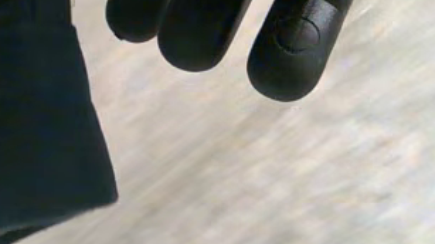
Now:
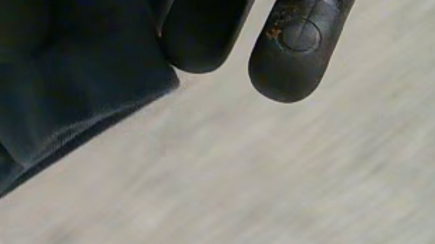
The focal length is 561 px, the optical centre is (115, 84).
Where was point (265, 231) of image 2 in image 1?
out of view
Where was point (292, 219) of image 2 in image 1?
out of view
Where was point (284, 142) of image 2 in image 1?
out of view
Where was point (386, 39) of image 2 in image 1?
out of view
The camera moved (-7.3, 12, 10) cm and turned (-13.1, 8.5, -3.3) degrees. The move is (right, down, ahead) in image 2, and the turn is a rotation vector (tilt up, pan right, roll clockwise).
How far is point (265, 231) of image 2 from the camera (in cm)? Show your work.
Match in image 1: out of view, so can't triangulate
Depth by eye ≈ 56.2 cm
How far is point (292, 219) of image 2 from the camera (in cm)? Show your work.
Match in image 1: out of view, so can't triangulate
Depth by eye ≈ 55.6 cm
